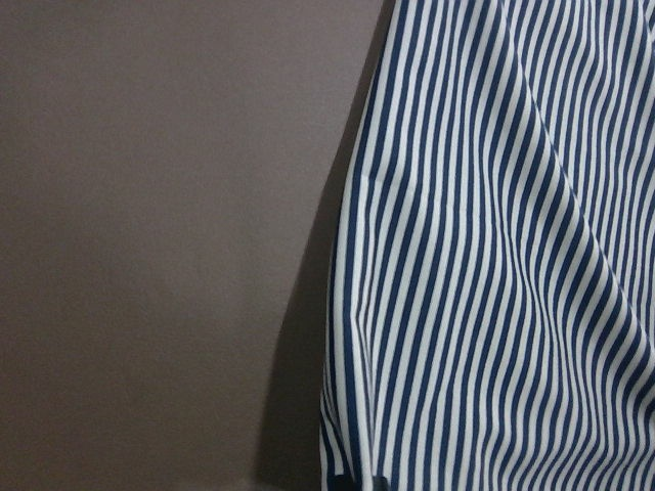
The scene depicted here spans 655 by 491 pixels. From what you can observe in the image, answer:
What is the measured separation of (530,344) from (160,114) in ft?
0.572

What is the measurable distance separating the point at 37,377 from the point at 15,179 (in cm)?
6.1

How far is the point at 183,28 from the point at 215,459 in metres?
0.150

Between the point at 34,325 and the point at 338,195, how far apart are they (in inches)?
4.36

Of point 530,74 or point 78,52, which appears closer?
point 78,52

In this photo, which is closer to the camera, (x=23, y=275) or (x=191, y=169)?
(x=23, y=275)

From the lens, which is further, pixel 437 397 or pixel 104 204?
pixel 437 397

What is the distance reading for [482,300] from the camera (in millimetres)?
199

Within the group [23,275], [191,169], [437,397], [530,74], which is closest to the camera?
[23,275]

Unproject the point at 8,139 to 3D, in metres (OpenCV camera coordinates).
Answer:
(-0.098, -0.034, 0.146)

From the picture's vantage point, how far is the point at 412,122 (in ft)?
0.642

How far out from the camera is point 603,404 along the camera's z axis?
0.713ft

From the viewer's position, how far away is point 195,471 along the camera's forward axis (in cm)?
15.6

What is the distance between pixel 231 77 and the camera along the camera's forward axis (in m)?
0.174

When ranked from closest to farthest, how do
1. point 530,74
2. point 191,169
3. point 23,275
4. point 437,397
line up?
point 23,275 < point 191,169 < point 437,397 < point 530,74

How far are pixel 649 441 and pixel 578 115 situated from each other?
0.159 metres

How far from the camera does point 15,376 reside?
5.52 inches

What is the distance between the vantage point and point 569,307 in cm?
21.6

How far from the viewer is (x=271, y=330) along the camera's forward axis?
17.0 centimetres

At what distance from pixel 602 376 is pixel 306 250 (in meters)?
0.152

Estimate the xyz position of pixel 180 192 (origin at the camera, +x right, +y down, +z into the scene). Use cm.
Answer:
(-5.1, -1.9, 16.3)

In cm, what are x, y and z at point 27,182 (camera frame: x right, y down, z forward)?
(-9.3, -2.0, 14.7)

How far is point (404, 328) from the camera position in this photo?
18.7 cm
